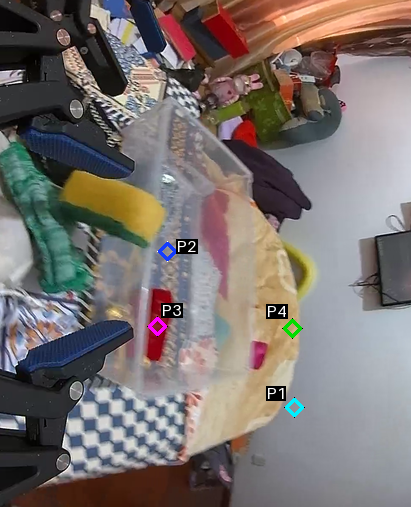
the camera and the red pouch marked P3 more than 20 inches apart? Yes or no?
No.

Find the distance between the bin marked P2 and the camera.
Roughly 11.6 inches.

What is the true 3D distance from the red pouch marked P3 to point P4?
Roughly 25.3 inches.

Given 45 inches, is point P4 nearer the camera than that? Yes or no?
Yes.

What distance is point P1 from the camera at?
Roughly 52.7 inches.

